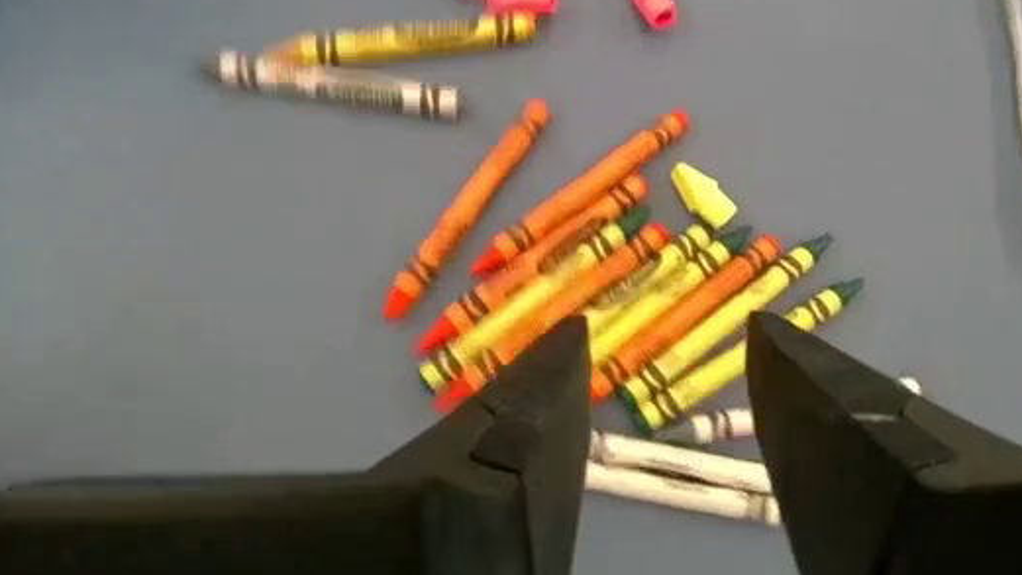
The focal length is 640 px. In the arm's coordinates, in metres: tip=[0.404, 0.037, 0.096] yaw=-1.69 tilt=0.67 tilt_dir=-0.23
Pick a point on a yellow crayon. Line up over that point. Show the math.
Yellow crayon: pixel (667, 365)
Spot straight below the gripper: (616, 395)
Offset right in the image ≈ 0.016 m
Offset up in the image ≈ 0.009 m
Image right, in the arm's axes = (cos(yaw), sin(yaw)) = (cos(-1.69), sin(-1.69)) = (-0.119, -0.993)
Image up, in the arm's axes = (-sin(yaw), cos(yaw)) = (0.993, -0.119)
Move = offset right · image right + offset up · image up = 0.016 · (-0.119, -0.993) + 0.009 · (0.993, -0.119) = (0.007, -0.017) m
Goal = tip + move = (0.404, 0.037) + (0.007, -0.017) = (0.411, 0.020) m
Length of the move = √(0.007² + (-0.017)²) = 0.018 m
Lined up before the move (within 0.02 m)? 0.018 < 0.02, so yes
